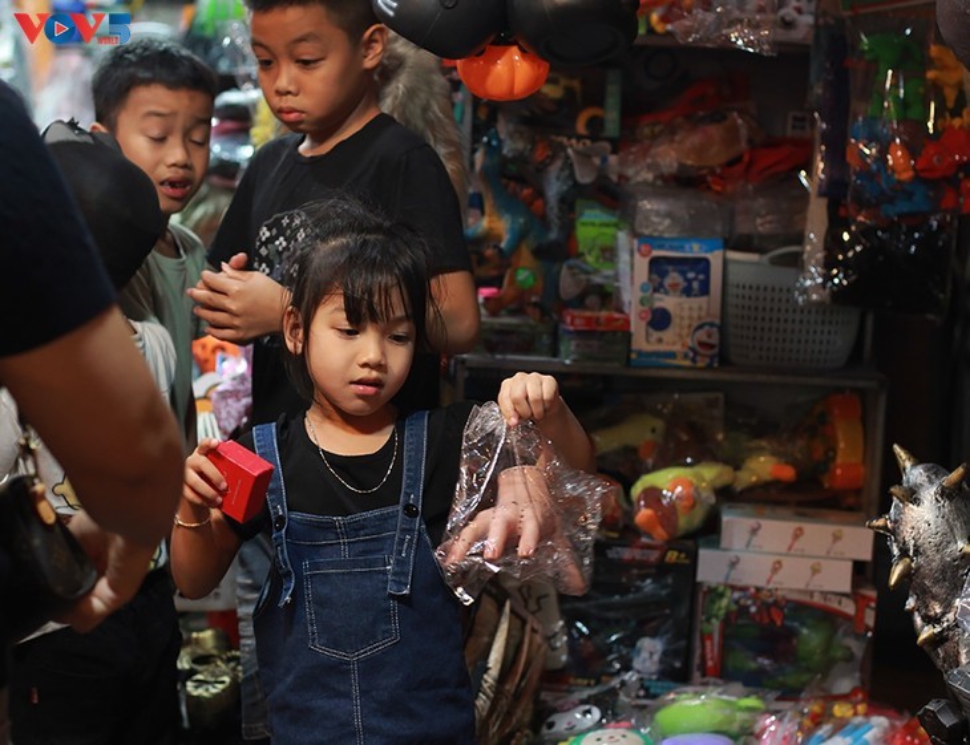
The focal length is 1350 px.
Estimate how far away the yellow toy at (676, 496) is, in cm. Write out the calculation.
Endpoints: (633, 484), (730, 484)
True size ≈ 23.0 cm
Size in the image = 730 - 633 = 97 px
Distance = focal length × true size / size in the image = 1350 × 23.0 / 97 = 320.1 cm
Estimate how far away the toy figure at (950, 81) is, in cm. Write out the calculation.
Endpoints: (929, 47), (969, 107)
True size ≈ 14.0 cm
Size in the image = √((969 - 929)² + (107 - 47)²) = 72 px
Distance = focal length × true size / size in the image = 1350 × 14.0 / 72 = 262.5 cm
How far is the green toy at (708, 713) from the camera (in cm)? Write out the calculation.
Endpoints: (655, 712), (764, 712)
True size ≈ 22.5 cm
Size in the image = 764 - 655 = 109 px
Distance = focal length × true size / size in the image = 1350 × 22.5 / 109 = 278.7 cm
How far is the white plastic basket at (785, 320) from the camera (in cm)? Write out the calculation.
Endpoints: (723, 311), (860, 312)
True size ≈ 32.9 cm
Size in the image = √((860 - 723)² + (312 - 311)²) = 137 px
Distance = focal length × true size / size in the image = 1350 × 32.9 / 137 = 324.2 cm
